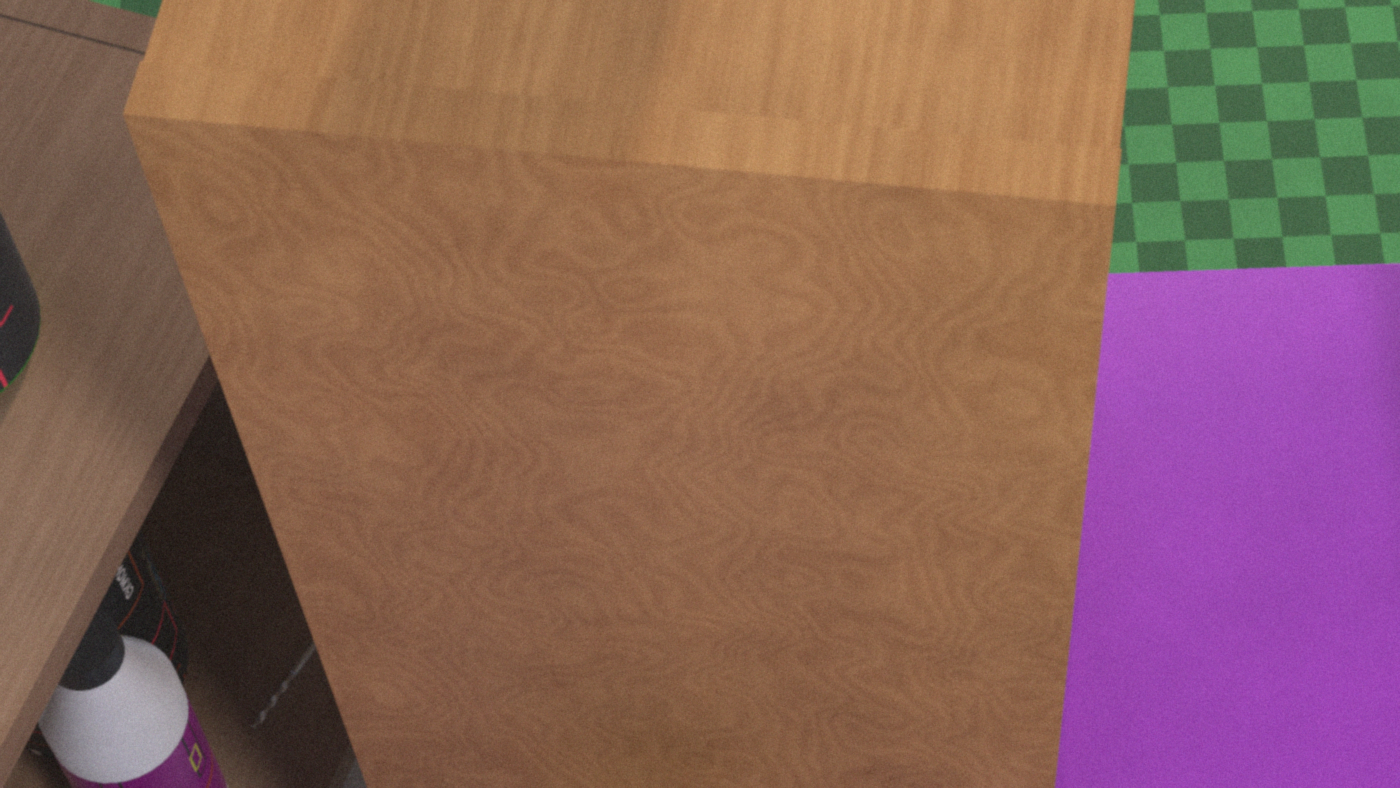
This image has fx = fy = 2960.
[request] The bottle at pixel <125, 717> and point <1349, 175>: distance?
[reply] 1.7 metres
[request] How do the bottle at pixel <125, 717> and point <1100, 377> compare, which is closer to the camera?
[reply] The bottle at pixel <125, 717>.
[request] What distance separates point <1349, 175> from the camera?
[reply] I'd say 2.6 metres.
